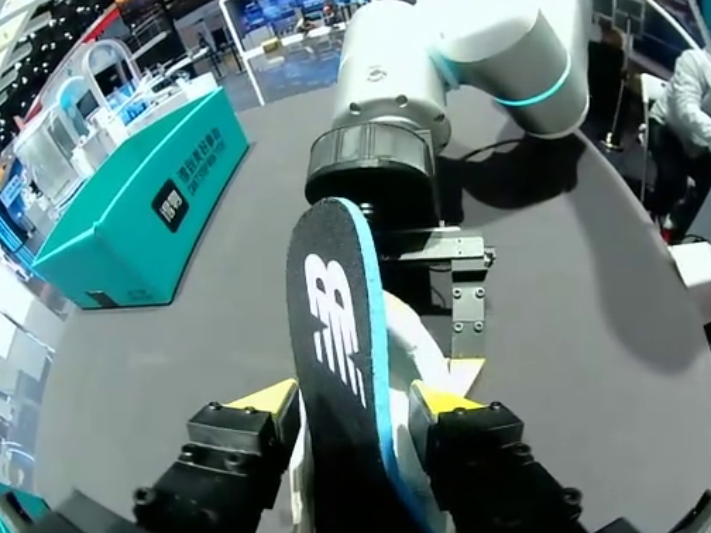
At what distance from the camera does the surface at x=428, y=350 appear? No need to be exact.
Around 13 centimeters.

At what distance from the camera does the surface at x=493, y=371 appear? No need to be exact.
Around 20 centimeters.

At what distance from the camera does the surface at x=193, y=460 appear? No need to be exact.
Around 6 centimeters.

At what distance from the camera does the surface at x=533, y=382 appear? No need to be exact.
Around 18 centimeters.

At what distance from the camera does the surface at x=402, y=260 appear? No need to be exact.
Around 18 centimeters.

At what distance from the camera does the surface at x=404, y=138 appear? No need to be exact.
Around 13 centimeters.

